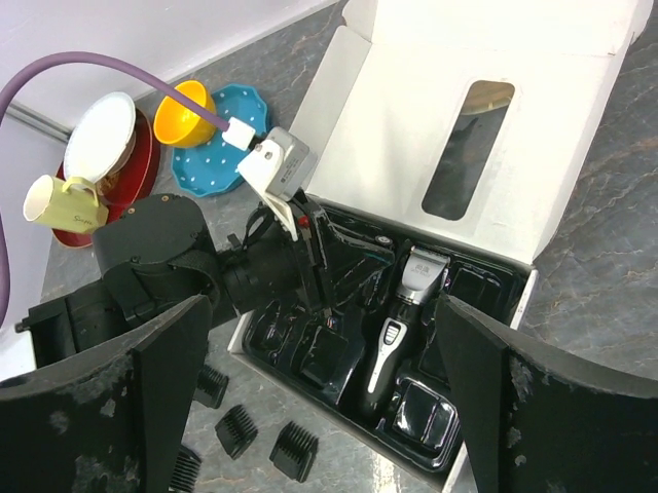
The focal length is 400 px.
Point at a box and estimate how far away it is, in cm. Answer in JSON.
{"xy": [401, 71], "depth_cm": 46.1}
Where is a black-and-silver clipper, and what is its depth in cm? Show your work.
Location: (424, 276)
Opposite edges: (369, 417), (433, 252)
Apparent span = √((433 - 369)² + (417 - 252)²) = 177 px
Actual span ≈ 17.6 cm
Depth = focal length · actual span / apparent span = 400 · 17.6 / 177 = 39.8 cm
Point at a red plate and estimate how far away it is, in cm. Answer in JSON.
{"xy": [138, 175], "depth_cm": 73.6}
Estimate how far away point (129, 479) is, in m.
0.089
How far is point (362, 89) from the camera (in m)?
0.480
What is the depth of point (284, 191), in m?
0.286
